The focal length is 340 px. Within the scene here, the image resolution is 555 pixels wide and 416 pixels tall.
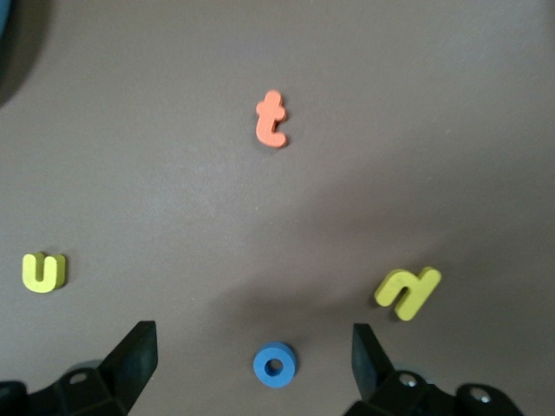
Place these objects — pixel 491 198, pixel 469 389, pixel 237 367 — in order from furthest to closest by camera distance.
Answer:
pixel 237 367 → pixel 491 198 → pixel 469 389

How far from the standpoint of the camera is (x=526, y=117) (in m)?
0.182

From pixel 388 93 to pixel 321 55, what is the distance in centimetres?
4.4

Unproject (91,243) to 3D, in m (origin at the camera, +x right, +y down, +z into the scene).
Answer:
(-0.121, 0.022, 0.214)

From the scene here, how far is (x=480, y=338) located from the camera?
19.1cm

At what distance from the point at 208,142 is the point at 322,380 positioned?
160mm

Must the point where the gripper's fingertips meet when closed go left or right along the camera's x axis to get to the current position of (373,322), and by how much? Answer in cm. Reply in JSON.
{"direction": "right", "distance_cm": 6.6}

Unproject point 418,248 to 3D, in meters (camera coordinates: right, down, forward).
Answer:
(0.080, 0.022, 0.192)

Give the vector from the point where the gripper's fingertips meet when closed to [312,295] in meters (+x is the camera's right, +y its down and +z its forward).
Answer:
(0.030, -0.008, 0.037)

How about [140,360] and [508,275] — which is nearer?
[140,360]

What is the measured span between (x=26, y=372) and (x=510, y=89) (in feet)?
1.136

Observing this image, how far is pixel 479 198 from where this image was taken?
18.7 cm

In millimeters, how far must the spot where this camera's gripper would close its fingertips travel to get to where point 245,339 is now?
48

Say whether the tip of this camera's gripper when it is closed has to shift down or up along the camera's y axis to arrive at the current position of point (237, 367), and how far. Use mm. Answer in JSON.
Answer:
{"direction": "down", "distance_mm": 38}

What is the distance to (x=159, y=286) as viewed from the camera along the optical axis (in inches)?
8.28

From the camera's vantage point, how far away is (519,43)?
18.1cm

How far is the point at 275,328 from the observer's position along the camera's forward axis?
0.204 metres

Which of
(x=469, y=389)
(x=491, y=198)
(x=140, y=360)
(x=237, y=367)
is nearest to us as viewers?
(x=469, y=389)

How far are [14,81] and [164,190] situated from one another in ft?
0.400

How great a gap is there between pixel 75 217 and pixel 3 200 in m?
0.052

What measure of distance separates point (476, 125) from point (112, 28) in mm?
224

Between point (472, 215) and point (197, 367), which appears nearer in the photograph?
point (472, 215)

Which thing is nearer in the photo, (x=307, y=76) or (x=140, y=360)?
(x=140, y=360)

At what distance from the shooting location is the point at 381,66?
0.622 ft

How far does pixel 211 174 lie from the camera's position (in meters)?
0.203

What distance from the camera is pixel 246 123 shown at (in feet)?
0.654

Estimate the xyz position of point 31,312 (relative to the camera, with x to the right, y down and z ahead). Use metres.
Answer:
(-0.164, 0.068, 0.220)
